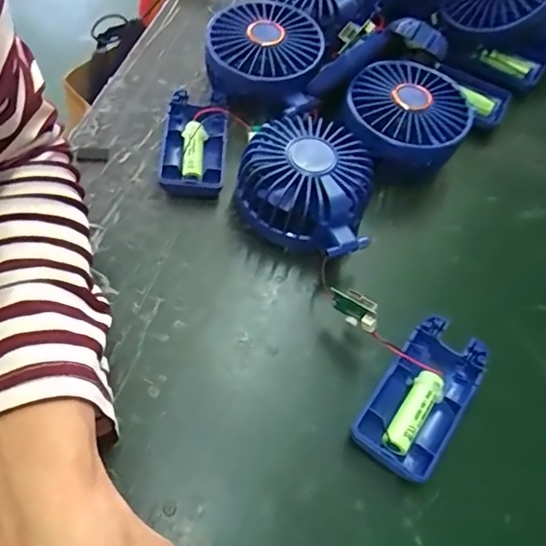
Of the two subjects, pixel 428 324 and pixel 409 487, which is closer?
pixel 409 487

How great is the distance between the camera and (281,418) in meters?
0.30

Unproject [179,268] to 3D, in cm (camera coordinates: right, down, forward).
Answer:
(-6.1, -0.2, 34.0)

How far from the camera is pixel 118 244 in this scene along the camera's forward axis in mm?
339

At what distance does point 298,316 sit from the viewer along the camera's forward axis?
1.102 feet

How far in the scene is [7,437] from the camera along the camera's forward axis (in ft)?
0.64

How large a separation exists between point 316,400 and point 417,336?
0.238ft

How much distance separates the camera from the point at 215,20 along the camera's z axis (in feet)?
1.34

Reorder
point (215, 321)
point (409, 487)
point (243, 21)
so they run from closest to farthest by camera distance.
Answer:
1. point (409, 487)
2. point (215, 321)
3. point (243, 21)

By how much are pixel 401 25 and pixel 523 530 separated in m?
0.34

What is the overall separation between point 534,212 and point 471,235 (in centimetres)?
4.9

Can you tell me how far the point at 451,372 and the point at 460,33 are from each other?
0.941 ft

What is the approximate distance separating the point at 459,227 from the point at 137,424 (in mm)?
271

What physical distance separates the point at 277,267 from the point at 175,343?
86 millimetres

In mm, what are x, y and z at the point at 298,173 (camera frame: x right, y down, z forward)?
(14, -62, 336)

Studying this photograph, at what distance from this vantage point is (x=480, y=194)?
0.41 metres

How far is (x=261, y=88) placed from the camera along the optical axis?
39.5 centimetres

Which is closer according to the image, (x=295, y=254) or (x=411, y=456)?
(x=411, y=456)

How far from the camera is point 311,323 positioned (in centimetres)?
33.8

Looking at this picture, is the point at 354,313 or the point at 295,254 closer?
the point at 354,313

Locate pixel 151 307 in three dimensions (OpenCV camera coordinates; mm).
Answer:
(-75, 21, 318)

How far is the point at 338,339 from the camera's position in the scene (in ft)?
1.09

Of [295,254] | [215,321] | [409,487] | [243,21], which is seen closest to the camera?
[409,487]
